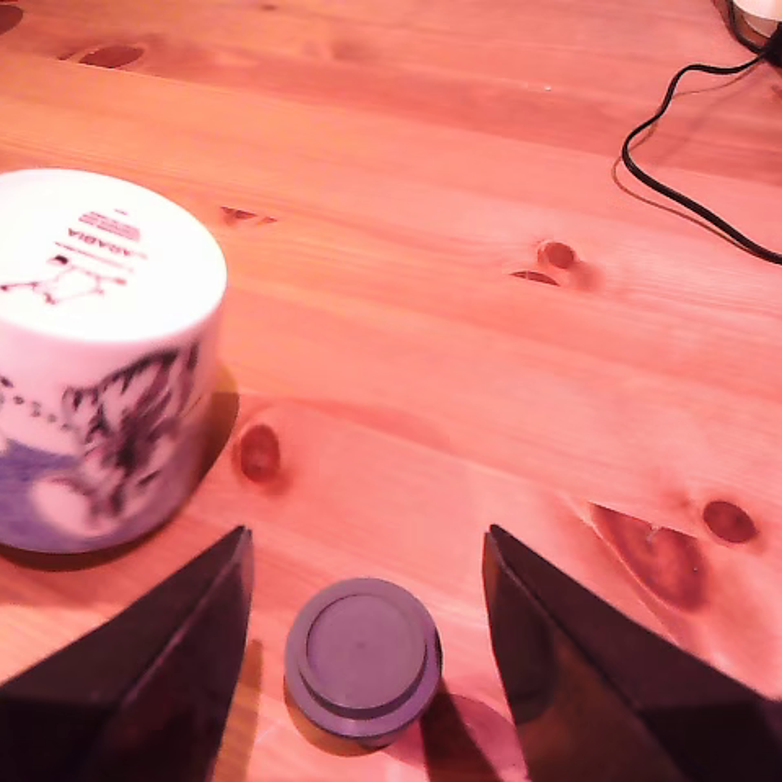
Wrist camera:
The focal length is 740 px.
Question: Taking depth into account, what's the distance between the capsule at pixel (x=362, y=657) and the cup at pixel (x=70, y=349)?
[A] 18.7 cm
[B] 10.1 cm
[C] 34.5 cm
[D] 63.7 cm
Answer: B

